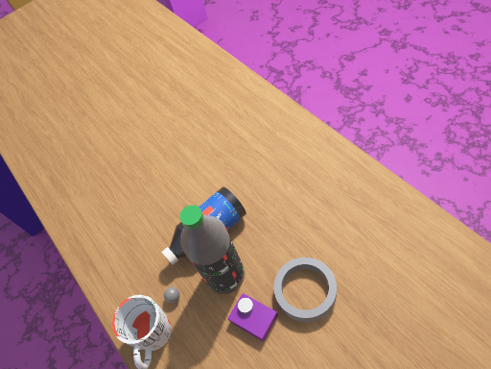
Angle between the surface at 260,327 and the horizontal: 1°
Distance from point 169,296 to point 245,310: 14 centimetres
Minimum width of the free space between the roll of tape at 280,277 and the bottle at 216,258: 6 centimetres
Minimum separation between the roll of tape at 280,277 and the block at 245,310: 1 centimetre
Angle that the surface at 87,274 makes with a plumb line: 90°
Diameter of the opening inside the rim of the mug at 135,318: 7 centimetres
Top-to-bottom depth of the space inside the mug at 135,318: 7 centimetres
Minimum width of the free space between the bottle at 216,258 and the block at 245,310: 2 centimetres
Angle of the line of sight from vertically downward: 34°
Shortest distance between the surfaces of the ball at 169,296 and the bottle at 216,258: 5 centimetres
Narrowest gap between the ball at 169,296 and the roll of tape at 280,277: 16 centimetres
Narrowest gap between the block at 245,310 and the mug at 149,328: 10 centimetres
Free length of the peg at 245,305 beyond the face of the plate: 1 centimetre
